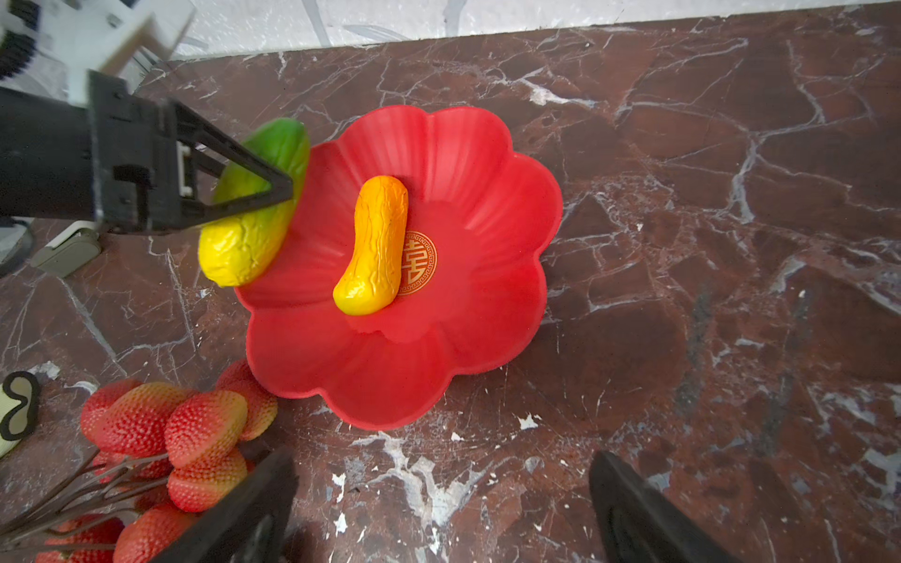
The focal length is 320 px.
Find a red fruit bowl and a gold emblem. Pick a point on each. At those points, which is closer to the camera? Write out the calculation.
Red fruit bowl: at (380, 362), depth ≈ 23.6 cm
Gold emblem: at (420, 254), depth ≈ 28.2 cm
Depths: 23.6 < 28.2
Closer: red fruit bowl
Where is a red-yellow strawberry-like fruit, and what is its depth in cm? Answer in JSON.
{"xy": [204, 425], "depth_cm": 17.1}
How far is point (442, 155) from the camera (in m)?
0.290
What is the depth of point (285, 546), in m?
0.219
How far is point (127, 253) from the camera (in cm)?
37.8
